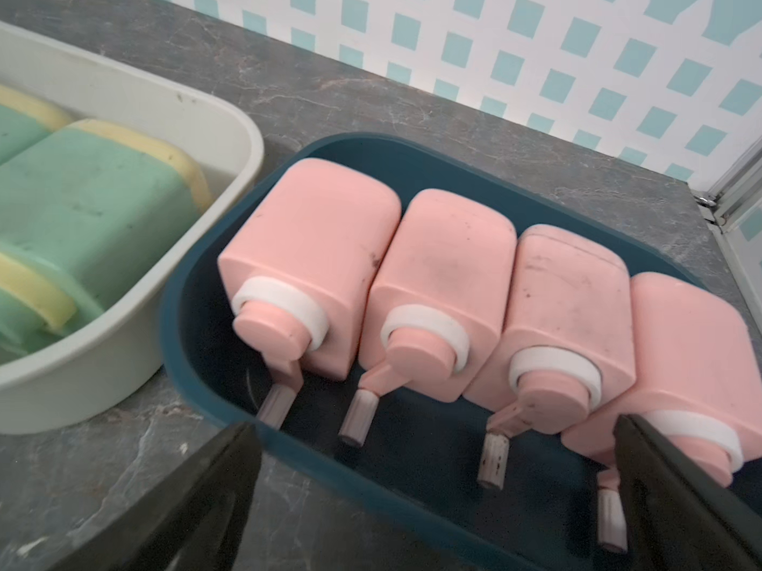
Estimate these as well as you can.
left or right from the fingertips to the white tub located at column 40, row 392:
left
camera-to-white tub distance (mm):
118
